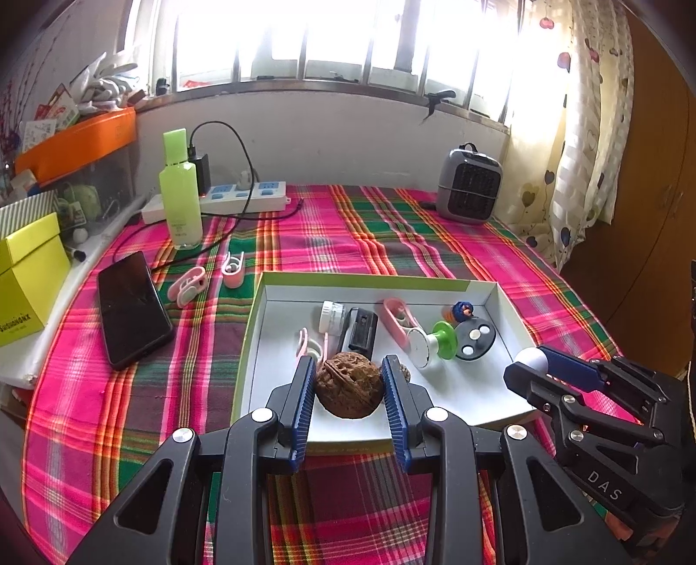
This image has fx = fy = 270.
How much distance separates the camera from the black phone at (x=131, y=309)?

20.3 centimetres.

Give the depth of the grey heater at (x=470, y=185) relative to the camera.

40.1 centimetres.

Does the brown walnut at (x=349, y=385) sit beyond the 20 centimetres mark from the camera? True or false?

False.

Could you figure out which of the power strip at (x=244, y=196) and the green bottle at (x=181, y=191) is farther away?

The power strip.

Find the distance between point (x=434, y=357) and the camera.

22.0 centimetres.

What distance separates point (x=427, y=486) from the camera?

14.0 centimetres.

